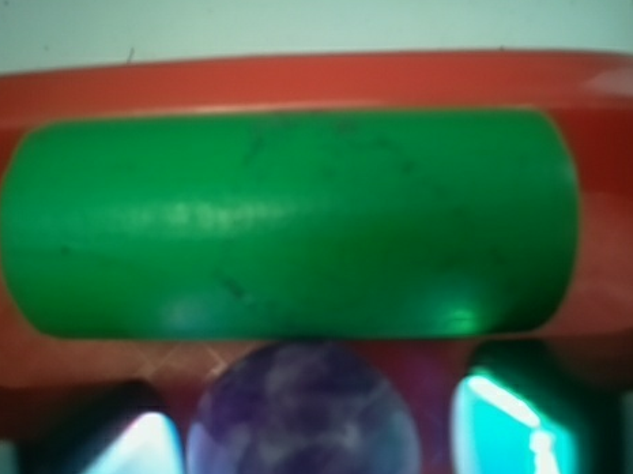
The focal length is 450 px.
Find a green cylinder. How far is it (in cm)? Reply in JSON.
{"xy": [388, 222], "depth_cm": 4.5}
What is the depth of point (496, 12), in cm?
9.6
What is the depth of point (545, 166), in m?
0.045
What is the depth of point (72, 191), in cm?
4.5
